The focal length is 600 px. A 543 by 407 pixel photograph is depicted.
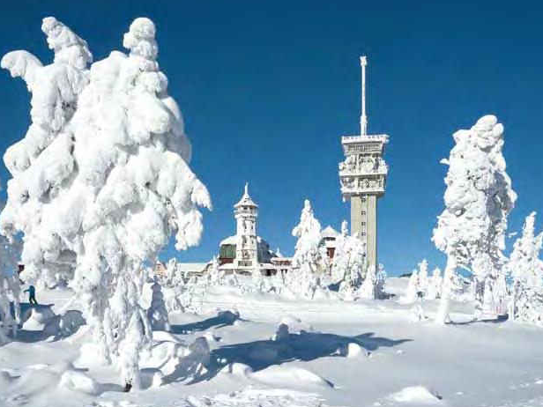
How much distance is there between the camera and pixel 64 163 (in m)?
15.2

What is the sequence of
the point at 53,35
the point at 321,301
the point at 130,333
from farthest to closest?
the point at 321,301, the point at 53,35, the point at 130,333

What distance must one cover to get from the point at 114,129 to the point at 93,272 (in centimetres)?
352

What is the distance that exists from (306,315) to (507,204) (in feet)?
44.2

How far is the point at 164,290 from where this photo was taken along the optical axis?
31755 mm

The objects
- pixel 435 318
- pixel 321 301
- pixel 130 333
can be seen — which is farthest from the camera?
pixel 321 301

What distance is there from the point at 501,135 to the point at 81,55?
2557 centimetres

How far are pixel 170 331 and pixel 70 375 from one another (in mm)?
9656

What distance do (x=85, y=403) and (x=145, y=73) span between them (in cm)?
794

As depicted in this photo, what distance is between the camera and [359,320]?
3349cm

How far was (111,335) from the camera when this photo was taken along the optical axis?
1431cm

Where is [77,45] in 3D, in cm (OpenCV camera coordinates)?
(-548, -446, 1670)

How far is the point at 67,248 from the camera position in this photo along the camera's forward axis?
615 inches

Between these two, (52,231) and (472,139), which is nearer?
(52,231)

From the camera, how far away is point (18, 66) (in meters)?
16.2

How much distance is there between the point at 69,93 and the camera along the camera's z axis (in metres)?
15.8

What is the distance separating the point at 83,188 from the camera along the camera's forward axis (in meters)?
14.9

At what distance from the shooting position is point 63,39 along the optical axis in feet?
54.1

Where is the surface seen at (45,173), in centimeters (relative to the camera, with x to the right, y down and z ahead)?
(-574, -75, 1503)

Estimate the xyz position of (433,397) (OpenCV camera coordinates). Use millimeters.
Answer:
(3671, 4413, 13596)

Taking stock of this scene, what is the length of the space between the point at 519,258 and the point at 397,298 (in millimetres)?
13217

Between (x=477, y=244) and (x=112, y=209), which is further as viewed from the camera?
(x=477, y=244)
